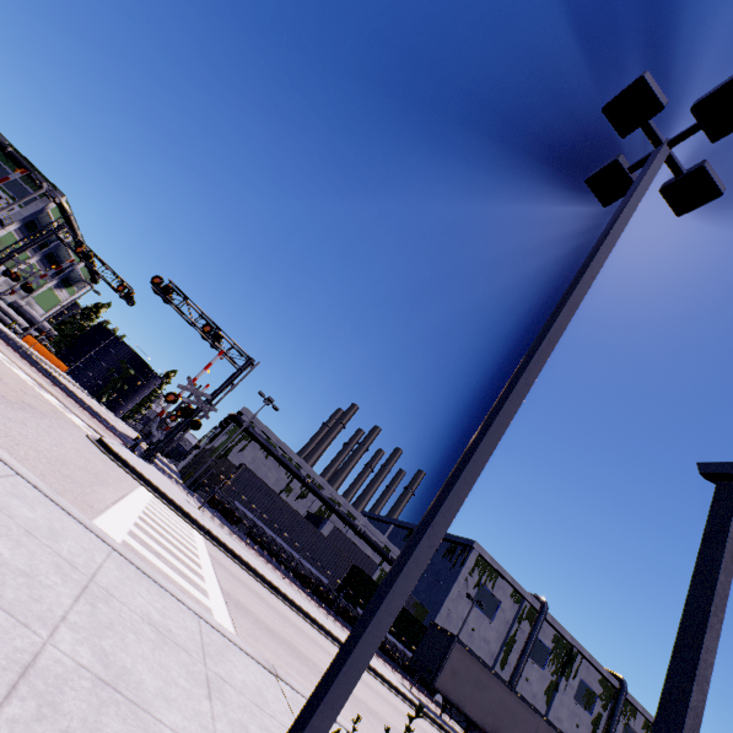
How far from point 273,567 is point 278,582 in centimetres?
848

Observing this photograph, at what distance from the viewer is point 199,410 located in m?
24.4

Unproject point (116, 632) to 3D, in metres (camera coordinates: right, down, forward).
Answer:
(-1.78, 1.90, 2.71)

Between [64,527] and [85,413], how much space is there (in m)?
23.4

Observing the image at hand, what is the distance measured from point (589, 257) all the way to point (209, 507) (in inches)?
1195

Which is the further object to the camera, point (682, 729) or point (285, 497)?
point (285, 497)

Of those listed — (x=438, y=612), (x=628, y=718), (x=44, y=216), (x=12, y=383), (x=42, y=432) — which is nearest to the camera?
(x=42, y=432)

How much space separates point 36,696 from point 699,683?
5714 mm

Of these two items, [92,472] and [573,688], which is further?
[573,688]

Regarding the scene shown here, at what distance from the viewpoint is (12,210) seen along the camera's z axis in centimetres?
4455

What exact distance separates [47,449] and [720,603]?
10.8 meters

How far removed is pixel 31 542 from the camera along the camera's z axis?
9.68 ft

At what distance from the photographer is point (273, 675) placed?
4.64 metres

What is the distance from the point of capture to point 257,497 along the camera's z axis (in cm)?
3040

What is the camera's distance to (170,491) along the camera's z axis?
55.4 ft

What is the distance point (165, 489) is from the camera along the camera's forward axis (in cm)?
1609

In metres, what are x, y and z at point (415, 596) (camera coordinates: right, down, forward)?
(6.07, 28.59, 47.96)

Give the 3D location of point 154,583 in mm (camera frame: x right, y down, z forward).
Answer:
(-2379, 2445, 4294)

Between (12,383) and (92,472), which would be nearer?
(92,472)

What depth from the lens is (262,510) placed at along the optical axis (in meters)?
30.3

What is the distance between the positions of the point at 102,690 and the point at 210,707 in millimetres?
1085

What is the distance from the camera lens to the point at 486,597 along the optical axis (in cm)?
4641

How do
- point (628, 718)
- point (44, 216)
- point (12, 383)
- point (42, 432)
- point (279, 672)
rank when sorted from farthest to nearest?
point (628, 718)
point (44, 216)
point (12, 383)
point (42, 432)
point (279, 672)
